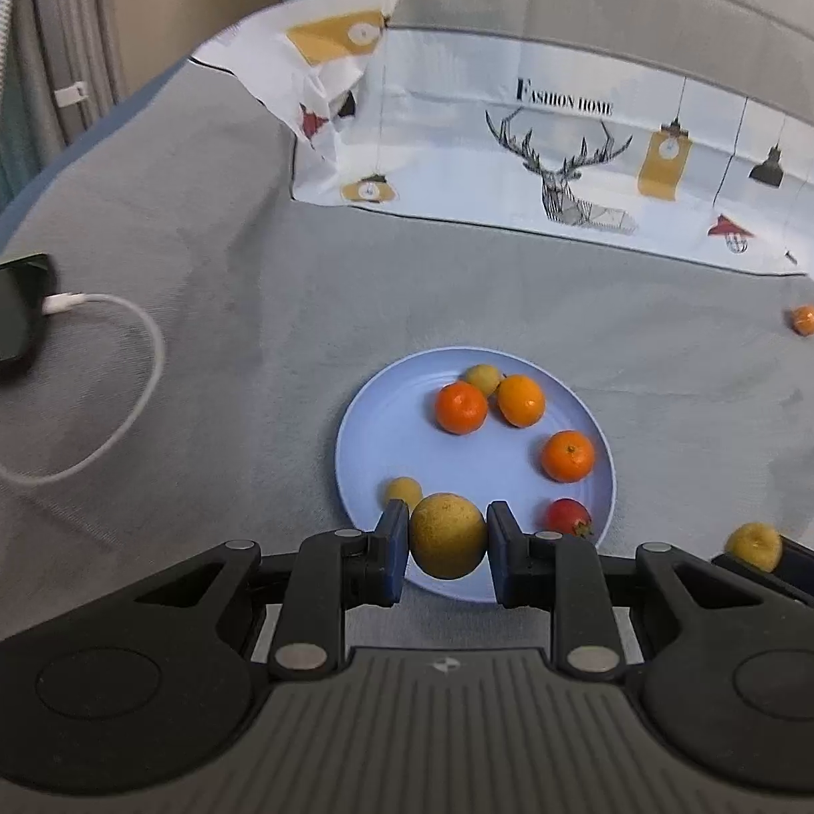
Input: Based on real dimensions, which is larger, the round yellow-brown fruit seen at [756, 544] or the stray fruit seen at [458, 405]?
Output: the stray fruit
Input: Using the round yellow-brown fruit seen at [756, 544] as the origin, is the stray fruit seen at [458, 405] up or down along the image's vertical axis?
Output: up
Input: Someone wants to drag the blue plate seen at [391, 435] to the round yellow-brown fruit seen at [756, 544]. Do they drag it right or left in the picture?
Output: right
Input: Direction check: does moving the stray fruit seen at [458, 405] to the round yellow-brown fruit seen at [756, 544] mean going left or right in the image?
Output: right
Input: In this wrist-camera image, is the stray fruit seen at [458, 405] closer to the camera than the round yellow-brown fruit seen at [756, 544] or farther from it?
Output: farther
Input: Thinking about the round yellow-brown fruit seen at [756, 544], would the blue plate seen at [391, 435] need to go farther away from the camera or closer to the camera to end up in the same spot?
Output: closer
